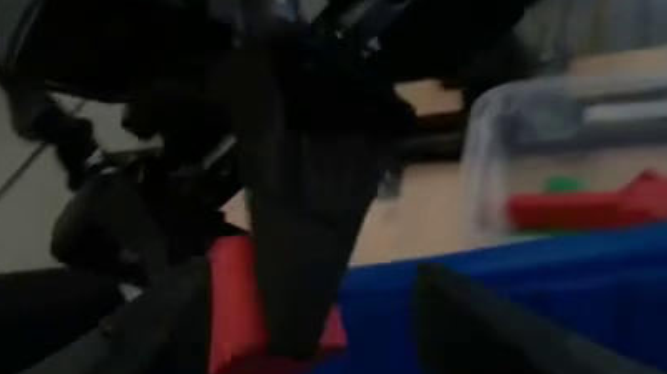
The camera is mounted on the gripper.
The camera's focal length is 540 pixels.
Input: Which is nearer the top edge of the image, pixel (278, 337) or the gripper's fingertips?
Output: The gripper's fingertips
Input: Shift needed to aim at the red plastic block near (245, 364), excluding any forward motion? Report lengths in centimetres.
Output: Left by 1.5 cm, down by 2.5 cm
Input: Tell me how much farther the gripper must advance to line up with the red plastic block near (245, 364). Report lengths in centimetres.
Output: 0.5 cm
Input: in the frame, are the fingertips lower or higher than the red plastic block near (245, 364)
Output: Higher
